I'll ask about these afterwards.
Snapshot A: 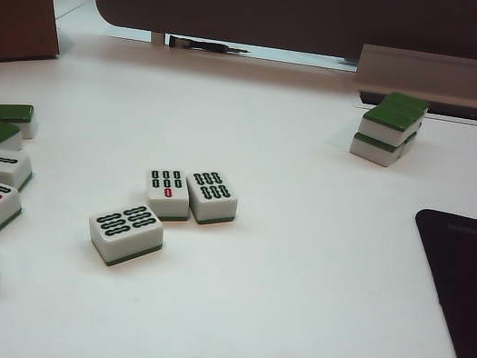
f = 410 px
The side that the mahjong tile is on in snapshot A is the left.
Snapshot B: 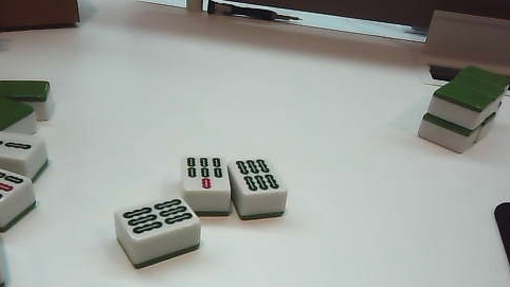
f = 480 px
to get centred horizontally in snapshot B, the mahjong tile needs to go right.
